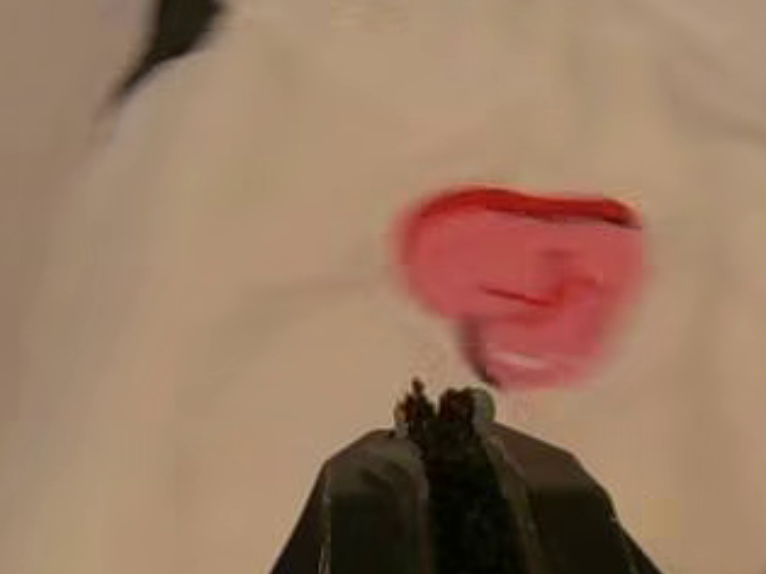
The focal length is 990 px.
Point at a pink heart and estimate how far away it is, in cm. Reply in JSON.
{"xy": [521, 283], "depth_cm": 27.0}
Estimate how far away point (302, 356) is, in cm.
26.6
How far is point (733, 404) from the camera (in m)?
0.245
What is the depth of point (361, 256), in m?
0.281
